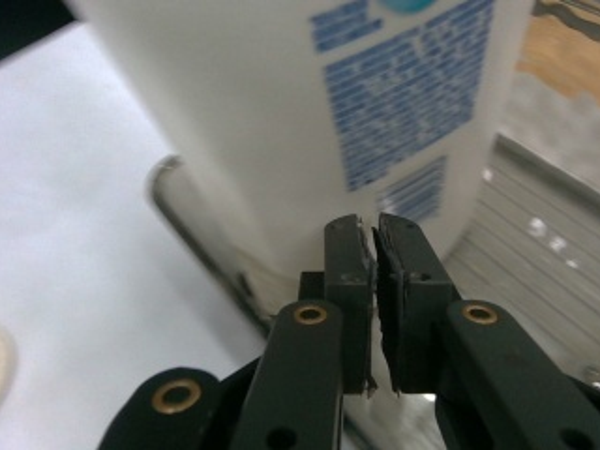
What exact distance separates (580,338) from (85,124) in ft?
0.94

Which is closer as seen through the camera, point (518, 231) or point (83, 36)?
point (518, 231)

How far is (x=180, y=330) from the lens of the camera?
0.596 ft

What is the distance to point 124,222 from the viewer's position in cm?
21.8

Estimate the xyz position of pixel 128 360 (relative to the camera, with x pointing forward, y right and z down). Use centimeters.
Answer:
(17.9, -7.3, 5.8)

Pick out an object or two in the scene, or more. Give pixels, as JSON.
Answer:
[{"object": "white bottle", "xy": [312, 120]}]

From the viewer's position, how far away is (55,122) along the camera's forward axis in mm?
268

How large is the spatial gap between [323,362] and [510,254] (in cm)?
14.2

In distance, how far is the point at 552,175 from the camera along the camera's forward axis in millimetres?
184

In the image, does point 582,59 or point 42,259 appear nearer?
point 582,59

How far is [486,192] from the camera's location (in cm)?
18.8

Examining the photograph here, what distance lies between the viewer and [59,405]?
17.5 centimetres

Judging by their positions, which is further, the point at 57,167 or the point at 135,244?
the point at 57,167

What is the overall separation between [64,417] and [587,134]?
9.70 inches

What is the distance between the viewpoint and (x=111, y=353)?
18.3 centimetres

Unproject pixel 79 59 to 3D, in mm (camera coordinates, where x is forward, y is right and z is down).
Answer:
(301, -155, -118)

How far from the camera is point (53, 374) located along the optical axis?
18.3 cm

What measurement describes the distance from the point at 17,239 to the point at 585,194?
283mm
